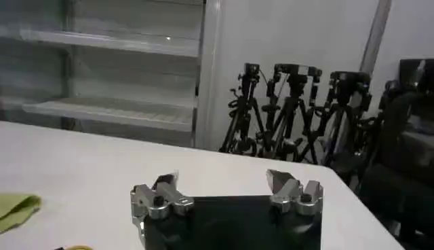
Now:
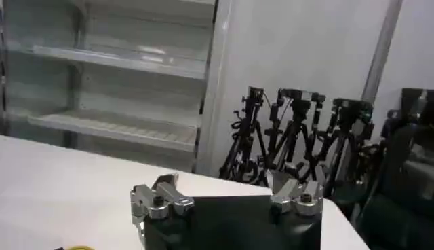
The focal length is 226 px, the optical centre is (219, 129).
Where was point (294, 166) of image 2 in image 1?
[293, 142]
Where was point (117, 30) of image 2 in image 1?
[106, 11]
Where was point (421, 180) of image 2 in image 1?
[417, 147]
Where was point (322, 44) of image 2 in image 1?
[318, 16]
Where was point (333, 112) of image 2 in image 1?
[331, 86]
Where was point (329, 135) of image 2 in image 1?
[327, 110]
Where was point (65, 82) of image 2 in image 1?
[57, 68]
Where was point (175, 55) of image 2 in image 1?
[167, 34]
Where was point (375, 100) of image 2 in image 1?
[373, 71]
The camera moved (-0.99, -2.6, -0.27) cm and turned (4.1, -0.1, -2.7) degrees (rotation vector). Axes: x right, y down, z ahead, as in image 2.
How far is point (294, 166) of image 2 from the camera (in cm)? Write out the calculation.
In image 1: (293, 142)
Lens distortion: small
Without the rotation = (293, 142) rotated by (-4.1, 0.1, 2.7) degrees = (293, 162)
Shift in y = 162 − 166 = -4 px, too small to triangulate
Estimated depth ≈ 132.2 cm
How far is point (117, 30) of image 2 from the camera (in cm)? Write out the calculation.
In image 1: (106, 11)
Lens distortion: small
Without the rotation = (106, 11) rotated by (-4.1, 0.1, 2.7) degrees = (115, 26)
Shift in y = 26 − 30 = -4 px, too small to triangulate
Estimated depth ≈ 144.1 cm
